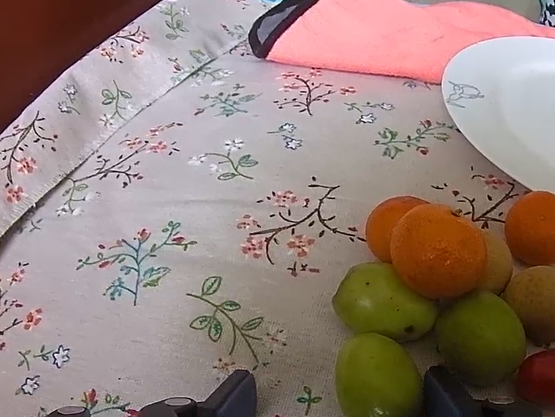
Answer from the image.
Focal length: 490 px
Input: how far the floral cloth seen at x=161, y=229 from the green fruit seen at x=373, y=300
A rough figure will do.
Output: 112 millimetres
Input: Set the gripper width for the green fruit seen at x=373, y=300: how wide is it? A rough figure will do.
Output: 22 millimetres
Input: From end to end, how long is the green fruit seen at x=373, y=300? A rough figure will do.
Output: 33 millimetres
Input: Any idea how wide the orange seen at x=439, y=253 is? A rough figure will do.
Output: 33 millimetres
